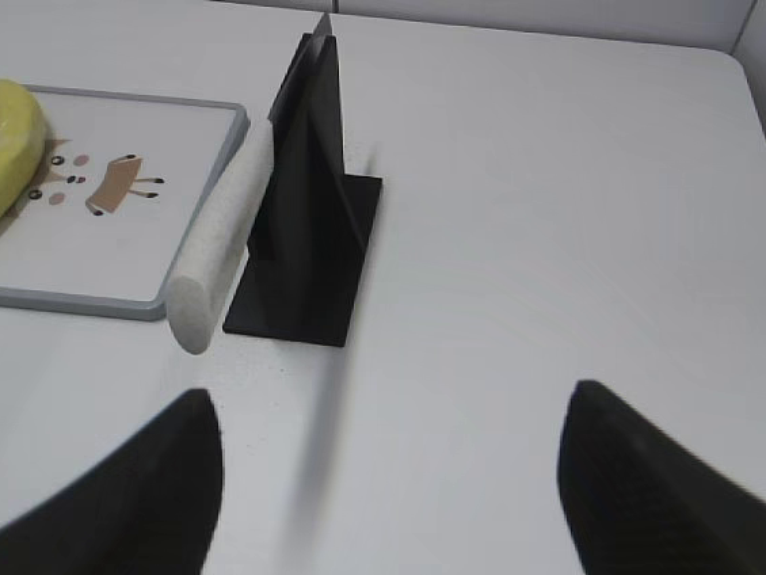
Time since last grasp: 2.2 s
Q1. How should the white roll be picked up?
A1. Grip it gently across its narrow width and lift it clear of the black object beside it.

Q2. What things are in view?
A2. A black stand, a white roll, a grey-rimmed white board with brown markings, part of a yellow object, and two dark gripper fingers on a white table.

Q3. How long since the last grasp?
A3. 2.2 s

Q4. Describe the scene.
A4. A white tabletop holds a black object with a flat base and an upright part, with a long white roll leaning against it. To the left is a white board with a grey rim and brown markings, partly covered by something yellow at the photo's edge. The right side of the table is mostly empty, and two dark, blurry gripper fingers show at the bottom.

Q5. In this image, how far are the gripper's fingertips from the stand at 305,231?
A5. 0.292 metres.

